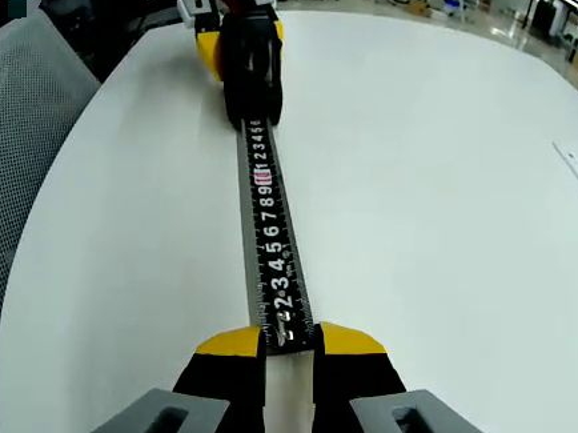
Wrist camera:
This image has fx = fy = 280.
**How far away does the tape measure sit from the point where this was shot? Tell me briefly.**
The depth is 13.3 cm.

**Can you tell whether the tape measure is broader than 6 cm? (Y/N)**
N

